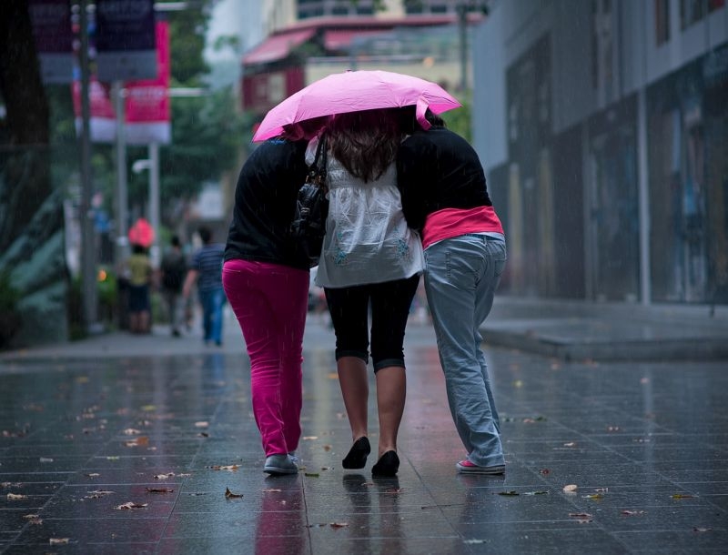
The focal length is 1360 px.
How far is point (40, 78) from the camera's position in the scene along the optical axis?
2064cm

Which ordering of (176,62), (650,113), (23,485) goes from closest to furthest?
1. (23,485)
2. (650,113)
3. (176,62)

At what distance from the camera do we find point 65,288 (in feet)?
67.5

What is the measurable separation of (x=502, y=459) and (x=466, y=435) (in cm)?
20

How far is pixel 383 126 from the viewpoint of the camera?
19.8 feet

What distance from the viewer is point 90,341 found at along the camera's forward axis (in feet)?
71.1

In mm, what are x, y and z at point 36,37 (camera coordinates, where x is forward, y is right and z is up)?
(20828, -5017, 3677)

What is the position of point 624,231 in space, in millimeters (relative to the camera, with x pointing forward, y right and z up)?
(19203, 3686, 650)

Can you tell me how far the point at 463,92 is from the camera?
36500 mm

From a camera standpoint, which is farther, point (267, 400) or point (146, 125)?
point (146, 125)

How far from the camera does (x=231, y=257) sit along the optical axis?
6297 mm

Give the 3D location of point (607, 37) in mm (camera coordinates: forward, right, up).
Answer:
(19359, 3470, 3418)

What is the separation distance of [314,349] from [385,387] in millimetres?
12135

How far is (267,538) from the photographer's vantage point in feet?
15.6

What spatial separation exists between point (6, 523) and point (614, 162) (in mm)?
15546

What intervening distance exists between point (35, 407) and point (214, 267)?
29.6ft

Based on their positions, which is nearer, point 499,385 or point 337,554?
point 337,554

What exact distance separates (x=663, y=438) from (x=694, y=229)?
923 cm

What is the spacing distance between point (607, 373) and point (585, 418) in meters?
4.00

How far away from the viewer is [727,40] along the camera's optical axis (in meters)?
15.2

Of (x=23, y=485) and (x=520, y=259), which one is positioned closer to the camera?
(x=23, y=485)

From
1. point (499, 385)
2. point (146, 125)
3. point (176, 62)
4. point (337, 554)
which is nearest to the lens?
point (337, 554)

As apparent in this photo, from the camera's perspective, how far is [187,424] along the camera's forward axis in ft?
28.5
